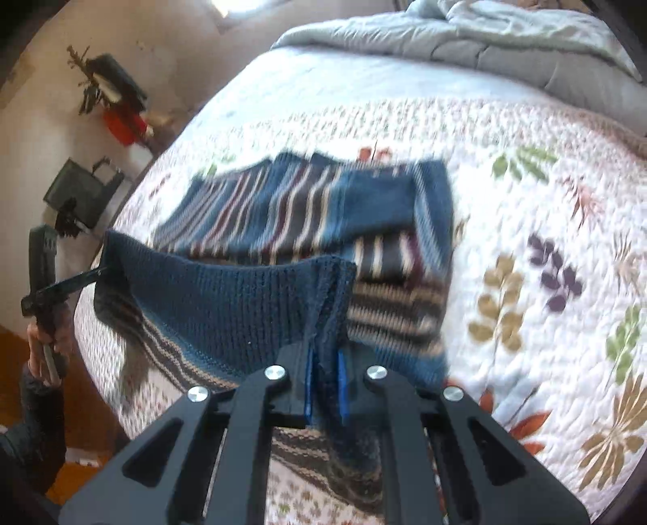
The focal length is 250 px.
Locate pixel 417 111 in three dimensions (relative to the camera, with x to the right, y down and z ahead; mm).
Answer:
(166, -279, 365)

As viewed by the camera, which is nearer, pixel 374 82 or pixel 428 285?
pixel 428 285

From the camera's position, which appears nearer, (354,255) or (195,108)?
(354,255)

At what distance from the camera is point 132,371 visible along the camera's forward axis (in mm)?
298

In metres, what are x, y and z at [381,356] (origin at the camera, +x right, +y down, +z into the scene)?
(0.046, 0.075, 0.191)

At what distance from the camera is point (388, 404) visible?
0.210ft

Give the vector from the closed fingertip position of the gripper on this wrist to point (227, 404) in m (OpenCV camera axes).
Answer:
(-0.033, 0.009, -0.062)

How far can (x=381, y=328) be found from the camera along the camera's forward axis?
0.662 feet

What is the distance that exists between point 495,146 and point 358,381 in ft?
1.194

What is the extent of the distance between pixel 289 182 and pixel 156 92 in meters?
2.734

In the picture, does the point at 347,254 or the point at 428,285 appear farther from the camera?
the point at 347,254

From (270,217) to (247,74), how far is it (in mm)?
1106

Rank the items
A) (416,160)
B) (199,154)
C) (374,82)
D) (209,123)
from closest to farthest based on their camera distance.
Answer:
(416,160) < (374,82) < (199,154) < (209,123)

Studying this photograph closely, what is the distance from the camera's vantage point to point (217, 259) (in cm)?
29.6

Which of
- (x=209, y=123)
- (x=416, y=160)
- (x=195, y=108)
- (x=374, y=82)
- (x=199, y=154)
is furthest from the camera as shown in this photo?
(x=195, y=108)

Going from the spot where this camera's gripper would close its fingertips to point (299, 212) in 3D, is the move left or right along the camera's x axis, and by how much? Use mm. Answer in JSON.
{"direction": "left", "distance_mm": 30}

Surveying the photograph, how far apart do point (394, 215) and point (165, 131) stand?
2.463 metres

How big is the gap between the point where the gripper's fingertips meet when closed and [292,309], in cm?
2.8

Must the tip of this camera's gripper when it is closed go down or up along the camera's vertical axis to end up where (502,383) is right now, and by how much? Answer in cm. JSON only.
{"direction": "down", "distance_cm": 6.1}

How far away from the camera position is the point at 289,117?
0.522 m

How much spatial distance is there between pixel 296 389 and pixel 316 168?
0.292m

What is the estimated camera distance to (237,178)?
0.367 meters

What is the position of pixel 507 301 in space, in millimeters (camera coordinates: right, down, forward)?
(164, 33, 178)

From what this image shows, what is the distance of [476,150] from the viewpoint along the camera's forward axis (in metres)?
0.274

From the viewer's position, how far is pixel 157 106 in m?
1.710

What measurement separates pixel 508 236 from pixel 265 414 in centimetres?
26.2

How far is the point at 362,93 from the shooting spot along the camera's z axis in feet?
1.547
